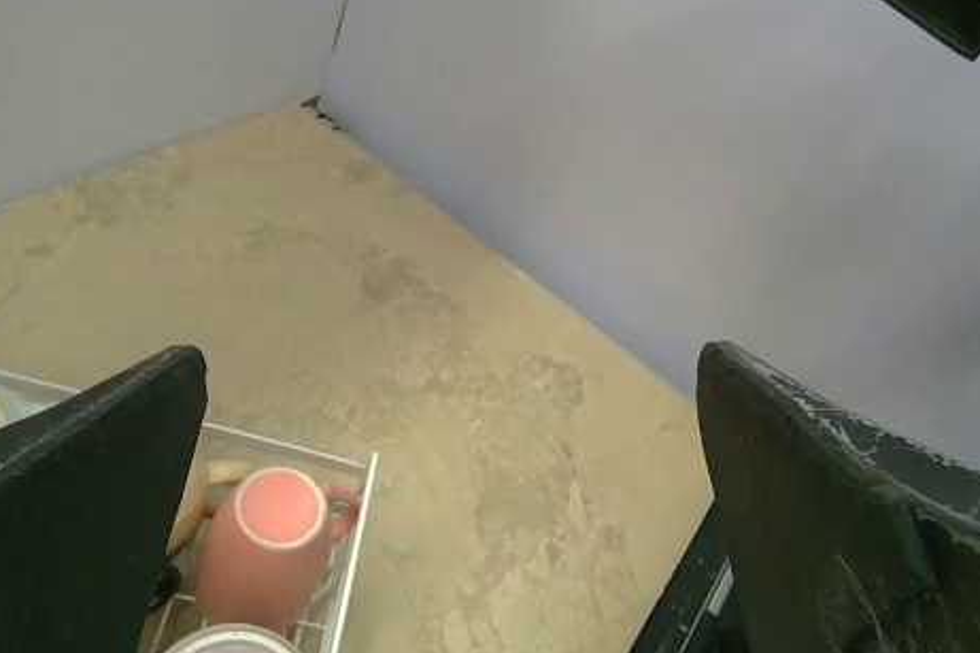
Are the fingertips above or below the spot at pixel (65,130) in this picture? Below.
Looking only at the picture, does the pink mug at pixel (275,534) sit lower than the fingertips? Yes.
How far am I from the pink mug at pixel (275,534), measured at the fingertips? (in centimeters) 40.7 centimeters.
